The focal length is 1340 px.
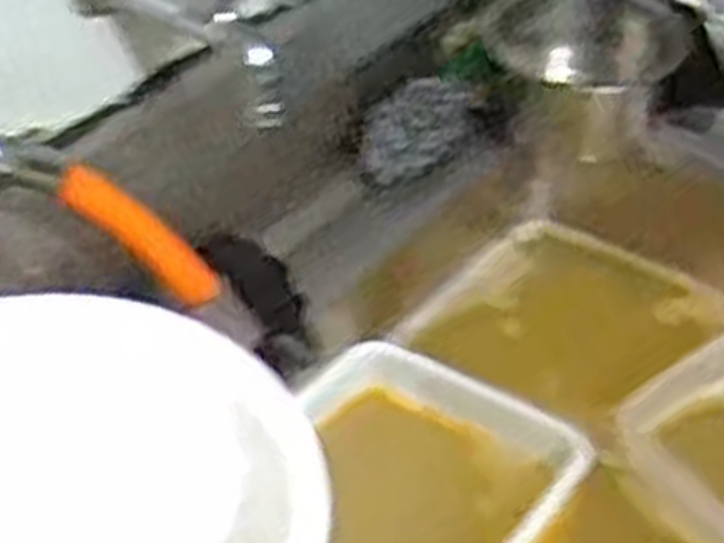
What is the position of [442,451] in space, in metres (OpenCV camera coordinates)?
(0.054, 0.120, 0.894)

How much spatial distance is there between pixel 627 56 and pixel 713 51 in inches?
10.00

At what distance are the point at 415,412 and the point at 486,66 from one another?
0.884 ft

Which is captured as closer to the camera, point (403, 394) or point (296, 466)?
point (296, 466)

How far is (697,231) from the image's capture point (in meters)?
1.221

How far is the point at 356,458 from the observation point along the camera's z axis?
0.910 m

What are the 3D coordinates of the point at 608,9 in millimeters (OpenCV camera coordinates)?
(184, -195, 1000)

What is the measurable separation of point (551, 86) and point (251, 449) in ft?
1.737

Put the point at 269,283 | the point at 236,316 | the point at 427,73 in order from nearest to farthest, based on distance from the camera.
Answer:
the point at 236,316 → the point at 269,283 → the point at 427,73

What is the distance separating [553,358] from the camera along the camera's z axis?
3.597ft

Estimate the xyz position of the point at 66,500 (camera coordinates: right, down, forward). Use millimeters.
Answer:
(-130, 100, 584)

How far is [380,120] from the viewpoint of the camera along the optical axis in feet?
3.157

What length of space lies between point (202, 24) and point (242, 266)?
0.174 meters

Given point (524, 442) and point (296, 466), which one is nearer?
point (296, 466)

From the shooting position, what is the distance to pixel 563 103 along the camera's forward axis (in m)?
1.013

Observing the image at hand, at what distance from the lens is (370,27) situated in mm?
937

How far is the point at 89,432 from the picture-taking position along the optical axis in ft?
1.939

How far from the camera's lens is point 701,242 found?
1.216 meters

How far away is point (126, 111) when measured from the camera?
79.3cm

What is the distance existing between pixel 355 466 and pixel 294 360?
0.120m

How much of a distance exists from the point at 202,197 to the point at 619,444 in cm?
31.7

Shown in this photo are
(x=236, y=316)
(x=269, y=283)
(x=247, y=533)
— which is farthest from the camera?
(x=269, y=283)

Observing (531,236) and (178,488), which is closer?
(178,488)
